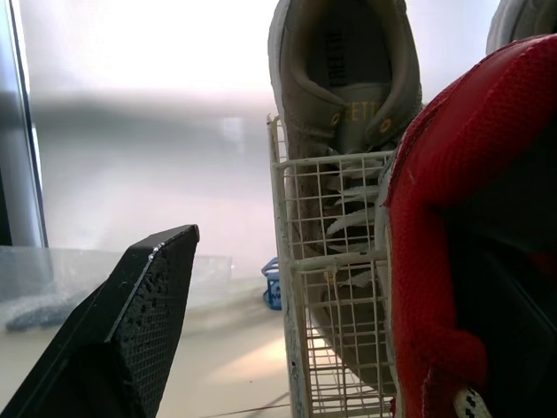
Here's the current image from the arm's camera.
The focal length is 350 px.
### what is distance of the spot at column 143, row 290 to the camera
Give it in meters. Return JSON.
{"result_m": 0.066}

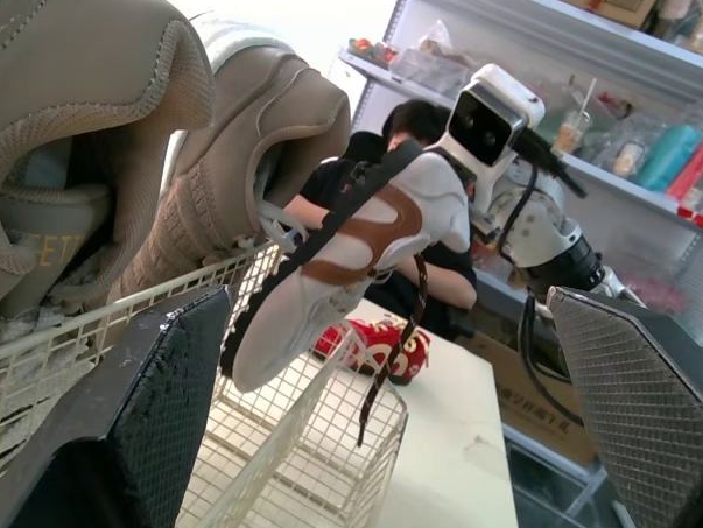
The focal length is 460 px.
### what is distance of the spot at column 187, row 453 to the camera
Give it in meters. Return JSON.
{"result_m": 0.076}

